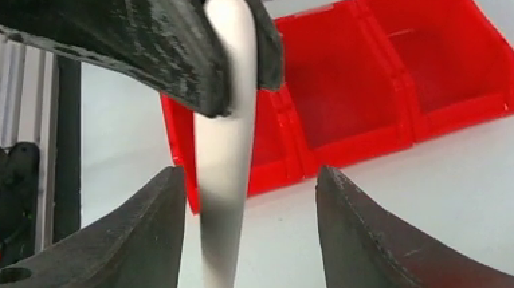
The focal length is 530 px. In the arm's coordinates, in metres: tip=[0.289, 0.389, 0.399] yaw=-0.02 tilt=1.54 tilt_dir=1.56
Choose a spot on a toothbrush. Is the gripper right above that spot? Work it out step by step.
Toothbrush: pixel (223, 139)
Spot straight below the gripper: (250, 176)
Offset right in the picture ≈ -0.003 m
Offset up in the picture ≈ -0.008 m (measured parallel to the ground, though from here the point appears above the landing spot)
Picture right, in the arm's axes = (cos(yaw), sin(yaw)) = (cos(-0.02), sin(-0.02)) = (1.000, -0.020)
Picture up, in the arm's axes = (-sin(yaw), cos(yaw)) = (0.020, 1.000)
Move = offset right × picture right + offset up × picture up = -0.003 × (1.000, -0.020) + (-0.008) × (0.020, 1.000) = (-0.003, -0.008) m
New position = tip + move = (0.289, 0.389) + (-0.003, -0.008) = (0.286, 0.381) m
Length of the move = √((-0.003)² + (-0.008)²) = 0.009 m
Lined up (within 0.02 m)? 0.009 < 0.02, so yes
